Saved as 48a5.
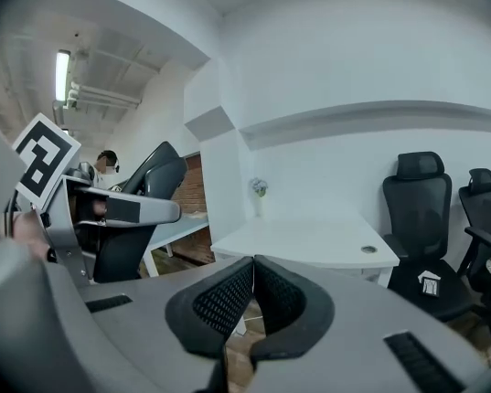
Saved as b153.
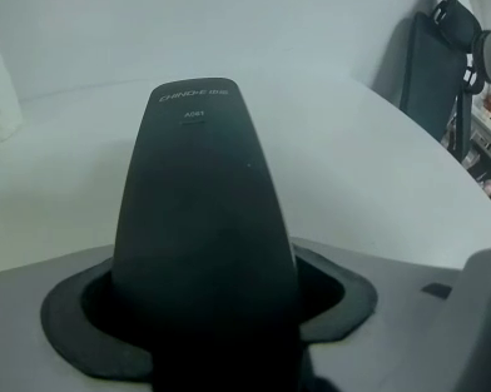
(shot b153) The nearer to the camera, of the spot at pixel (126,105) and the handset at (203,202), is the handset at (203,202).
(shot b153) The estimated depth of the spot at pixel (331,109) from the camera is 280mm.
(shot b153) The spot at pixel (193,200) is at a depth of 88mm.
